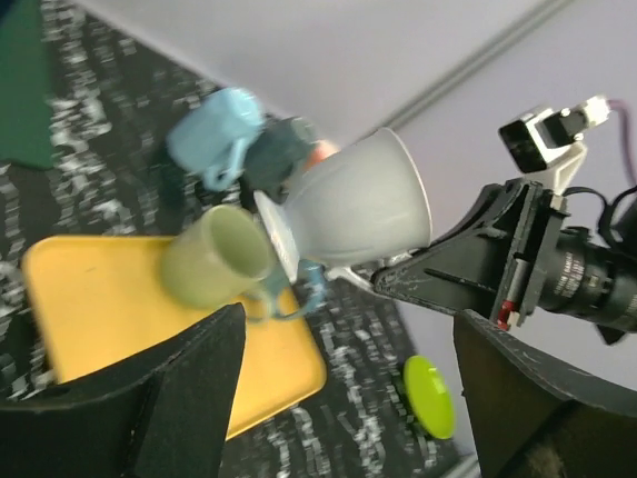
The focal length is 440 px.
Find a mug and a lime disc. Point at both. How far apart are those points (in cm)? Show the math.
Mug: at (362, 206), depth ≈ 25.6 cm
Lime disc: at (428, 397), depth ≈ 78.6 cm
Offset across the image ≈ 30.4 cm
Depth offset = 78.6 − 25.6 = 53.0 cm
Distance = √(offset across the image² + depth offset²) = √(30.4² + 53.0²) = 61.1 cm
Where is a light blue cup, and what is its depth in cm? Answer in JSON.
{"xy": [218, 133], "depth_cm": 53.8}
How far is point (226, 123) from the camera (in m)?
0.532
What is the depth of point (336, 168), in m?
0.263
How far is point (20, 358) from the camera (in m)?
0.318
